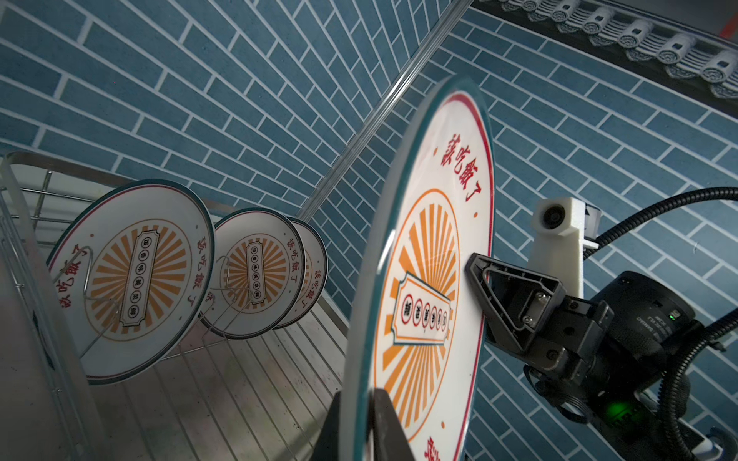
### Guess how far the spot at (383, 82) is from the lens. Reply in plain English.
Approximately 29.5 inches.

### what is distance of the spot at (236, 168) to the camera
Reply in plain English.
24.5 inches from the camera.

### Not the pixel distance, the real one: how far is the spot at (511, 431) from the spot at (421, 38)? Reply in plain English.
Just about 38.6 inches.

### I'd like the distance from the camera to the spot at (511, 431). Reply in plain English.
The spot at (511, 431) sits about 23.4 inches away.

